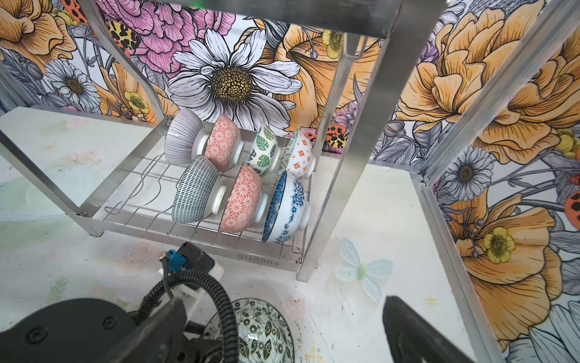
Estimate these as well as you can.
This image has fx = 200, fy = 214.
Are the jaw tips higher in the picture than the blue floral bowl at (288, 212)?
no
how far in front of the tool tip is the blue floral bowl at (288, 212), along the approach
about 18.2 centimetres
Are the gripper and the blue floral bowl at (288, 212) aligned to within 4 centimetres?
no
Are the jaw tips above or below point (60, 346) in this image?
above
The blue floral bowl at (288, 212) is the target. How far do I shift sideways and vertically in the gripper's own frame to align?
right by 0.9 centimetres and down by 6.5 centimetres
